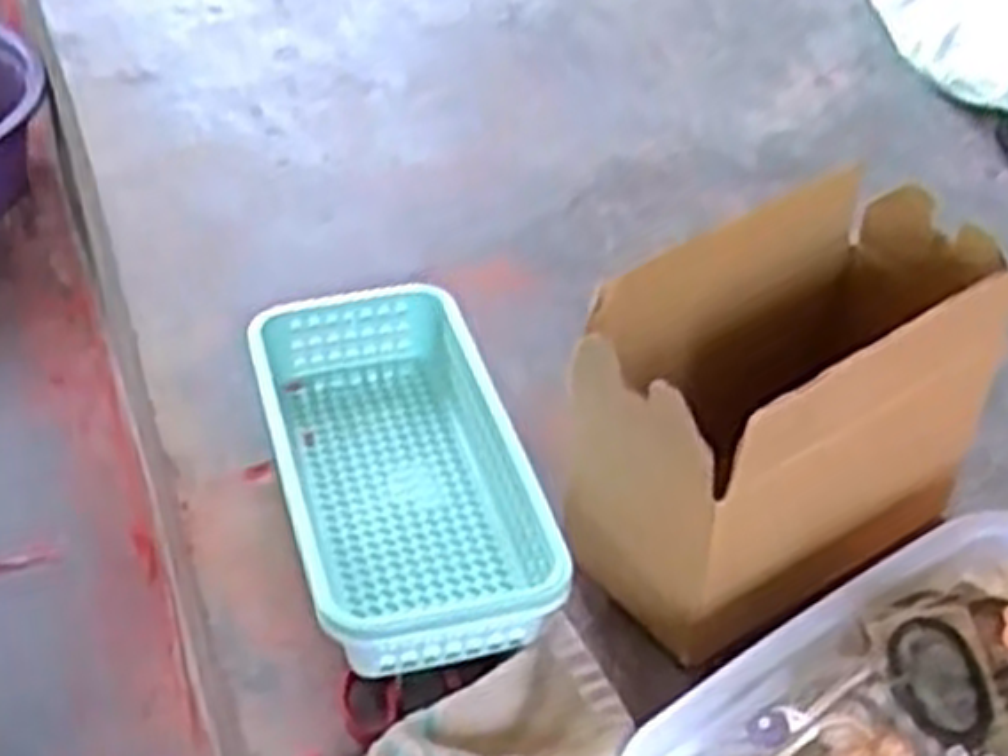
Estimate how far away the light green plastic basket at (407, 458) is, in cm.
79.0
